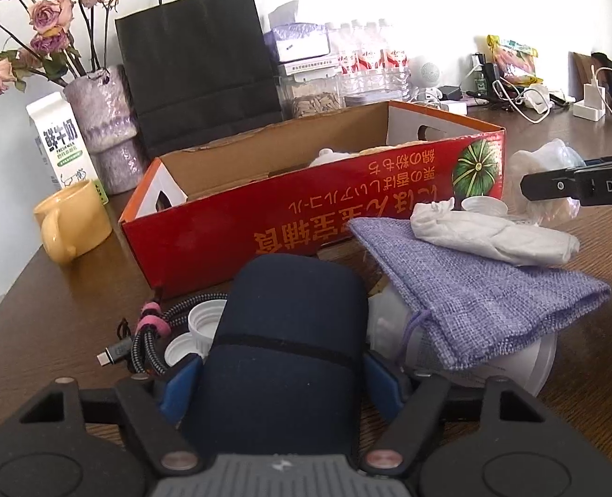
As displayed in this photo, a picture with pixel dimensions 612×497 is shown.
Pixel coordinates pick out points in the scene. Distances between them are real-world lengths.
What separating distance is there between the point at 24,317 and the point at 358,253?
1.138 feet

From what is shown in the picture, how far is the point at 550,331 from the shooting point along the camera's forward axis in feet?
0.365

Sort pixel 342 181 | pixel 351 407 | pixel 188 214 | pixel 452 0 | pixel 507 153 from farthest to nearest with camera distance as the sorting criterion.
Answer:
pixel 452 0, pixel 507 153, pixel 342 181, pixel 188 214, pixel 351 407

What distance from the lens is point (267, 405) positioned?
0.117 m

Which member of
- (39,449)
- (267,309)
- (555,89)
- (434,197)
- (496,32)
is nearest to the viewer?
(39,449)

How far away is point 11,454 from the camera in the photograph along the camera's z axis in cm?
4.1

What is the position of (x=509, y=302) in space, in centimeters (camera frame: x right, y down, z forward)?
(8.2, 2.0, 12.2)

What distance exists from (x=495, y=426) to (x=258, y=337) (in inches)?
3.85

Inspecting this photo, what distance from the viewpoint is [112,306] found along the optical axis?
10.47 inches

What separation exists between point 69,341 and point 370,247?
245 millimetres

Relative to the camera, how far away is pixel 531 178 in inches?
7.51

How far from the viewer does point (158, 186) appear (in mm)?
345

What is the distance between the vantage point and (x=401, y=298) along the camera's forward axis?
145 mm

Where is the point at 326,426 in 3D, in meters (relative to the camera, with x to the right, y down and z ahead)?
(0.008, 0.064, 0.115)

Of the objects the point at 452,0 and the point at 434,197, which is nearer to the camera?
the point at 434,197

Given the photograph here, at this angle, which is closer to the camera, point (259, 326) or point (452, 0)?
point (259, 326)

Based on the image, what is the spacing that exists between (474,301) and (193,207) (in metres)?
0.180

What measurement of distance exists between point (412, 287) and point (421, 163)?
5.91 inches

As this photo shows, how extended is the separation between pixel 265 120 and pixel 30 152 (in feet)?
1.773

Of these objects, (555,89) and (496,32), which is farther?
(555,89)

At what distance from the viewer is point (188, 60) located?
53.0 centimetres

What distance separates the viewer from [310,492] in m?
0.048

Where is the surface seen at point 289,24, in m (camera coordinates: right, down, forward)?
(-0.023, -0.400, 0.528)
